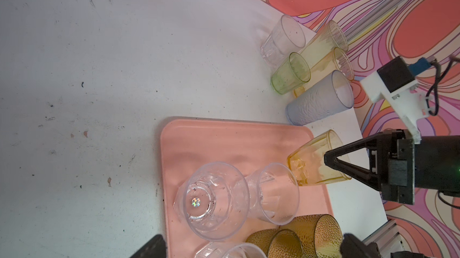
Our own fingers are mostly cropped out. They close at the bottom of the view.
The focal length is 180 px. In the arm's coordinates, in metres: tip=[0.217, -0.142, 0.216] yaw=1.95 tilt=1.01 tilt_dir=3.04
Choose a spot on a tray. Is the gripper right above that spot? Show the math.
Tray: at (249, 145)
Where the gripper would land: (164, 230)
Offset right in the image ≈ 0.135 m
Offset up in the image ≈ 0.145 m
Image right, in the arm's axes = (cos(yaw), sin(yaw)) = (cos(1.95), sin(1.95)) = (-0.370, 0.929)
Image up, in the arm's axes = (-sin(yaw), cos(yaw)) = (-0.929, -0.370)
Move = offset right × image right + offset up × image up = 0.135 × (-0.370, 0.929) + 0.145 × (-0.929, -0.370) = (-0.185, 0.072) m
New position = tip + move = (0.217, -0.142) + (-0.185, 0.072) = (0.032, -0.070) m
Length of the move = √((-0.185)² + 0.072²) = 0.199 m
Lined up (within 0.02 m)? 0.199 ≥ 0.02, so no
